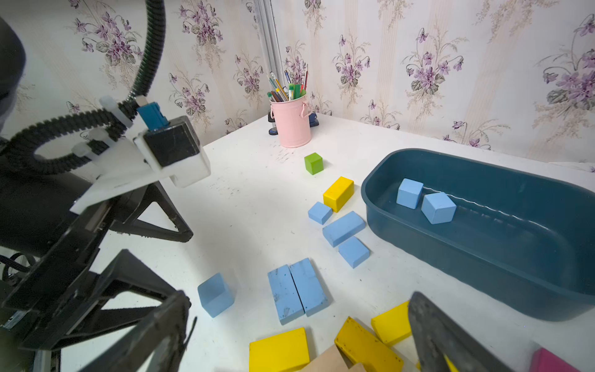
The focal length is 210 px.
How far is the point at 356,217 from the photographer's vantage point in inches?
13.05

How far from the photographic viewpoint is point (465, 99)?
45.9cm

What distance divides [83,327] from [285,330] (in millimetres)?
177

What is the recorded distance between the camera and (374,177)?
0.326 metres

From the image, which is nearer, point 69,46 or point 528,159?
point 528,159

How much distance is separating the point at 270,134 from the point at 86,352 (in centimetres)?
54.6

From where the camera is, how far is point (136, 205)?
0.573 feet

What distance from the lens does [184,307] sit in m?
0.090

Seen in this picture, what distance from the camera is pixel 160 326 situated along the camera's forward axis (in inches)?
2.99

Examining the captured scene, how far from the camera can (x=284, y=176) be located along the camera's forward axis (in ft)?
1.547

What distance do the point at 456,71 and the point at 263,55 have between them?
0.607m

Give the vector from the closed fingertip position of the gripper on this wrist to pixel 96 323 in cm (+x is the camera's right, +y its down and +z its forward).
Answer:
(-13.6, 3.5, 4.3)

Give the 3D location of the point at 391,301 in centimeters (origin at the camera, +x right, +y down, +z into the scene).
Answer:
(10.8, 12.9, 24.6)

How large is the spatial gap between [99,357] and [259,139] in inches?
23.89

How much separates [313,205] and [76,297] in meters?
0.289

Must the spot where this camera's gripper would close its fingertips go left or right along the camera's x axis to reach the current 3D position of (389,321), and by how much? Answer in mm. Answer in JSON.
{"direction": "right", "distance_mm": 93}

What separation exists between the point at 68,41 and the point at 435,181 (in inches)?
31.48

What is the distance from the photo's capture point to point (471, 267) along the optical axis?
0.739 ft

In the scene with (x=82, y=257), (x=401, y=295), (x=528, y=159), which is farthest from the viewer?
(x=528, y=159)

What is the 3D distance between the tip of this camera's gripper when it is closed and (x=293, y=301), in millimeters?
172

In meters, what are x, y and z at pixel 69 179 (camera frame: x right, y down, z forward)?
(-0.160, -0.004, 0.145)

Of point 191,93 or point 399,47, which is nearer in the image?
point 399,47

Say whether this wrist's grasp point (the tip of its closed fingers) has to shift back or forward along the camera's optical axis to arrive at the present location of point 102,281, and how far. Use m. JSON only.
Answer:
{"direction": "forward", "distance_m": 0.036}

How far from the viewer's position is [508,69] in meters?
0.394

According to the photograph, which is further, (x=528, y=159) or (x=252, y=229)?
(x=528, y=159)

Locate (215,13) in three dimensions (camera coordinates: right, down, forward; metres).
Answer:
(-0.252, -0.475, 0.621)

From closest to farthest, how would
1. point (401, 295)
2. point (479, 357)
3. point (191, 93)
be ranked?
point (479, 357)
point (401, 295)
point (191, 93)
